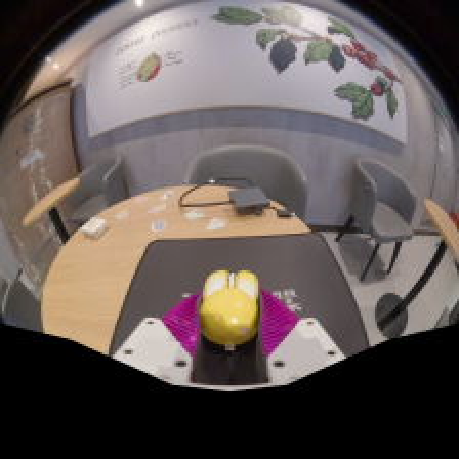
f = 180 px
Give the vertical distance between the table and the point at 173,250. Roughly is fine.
Its height is 0 cm.
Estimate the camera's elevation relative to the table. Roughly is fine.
The camera is at 19 cm.
